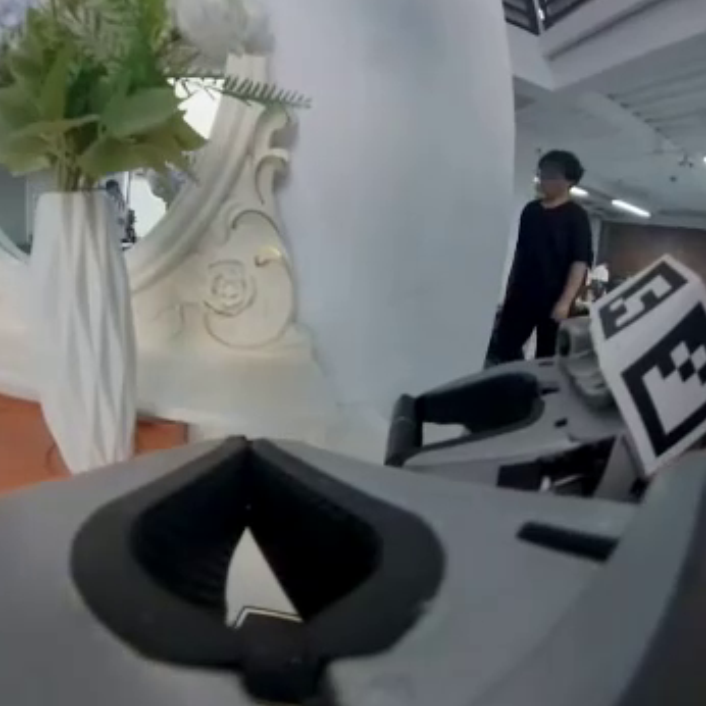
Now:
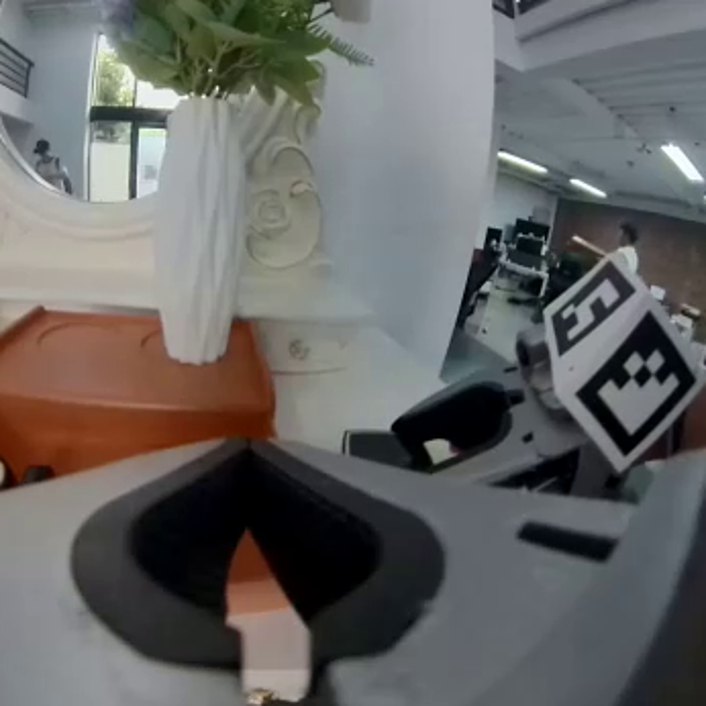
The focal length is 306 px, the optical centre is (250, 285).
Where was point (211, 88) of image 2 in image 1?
[76, 174]
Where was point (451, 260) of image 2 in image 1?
[467, 317]
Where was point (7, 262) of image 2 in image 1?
out of view
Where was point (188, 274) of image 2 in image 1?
[58, 397]
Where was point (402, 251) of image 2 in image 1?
[403, 319]
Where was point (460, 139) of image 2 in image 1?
[471, 179]
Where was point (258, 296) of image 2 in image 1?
[201, 389]
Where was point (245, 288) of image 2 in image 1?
[194, 376]
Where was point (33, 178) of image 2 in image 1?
[5, 247]
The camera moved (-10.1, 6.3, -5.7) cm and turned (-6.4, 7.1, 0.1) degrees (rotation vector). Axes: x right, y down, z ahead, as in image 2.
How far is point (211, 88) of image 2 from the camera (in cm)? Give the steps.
In image 1: (76, 174)
Lens distortion: too large to triangulate
Estimated depth ≈ 20.1 cm
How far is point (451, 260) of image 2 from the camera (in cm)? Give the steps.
In image 1: (467, 317)
Lens distortion: too large to triangulate
Estimated depth ≈ 53.8 cm
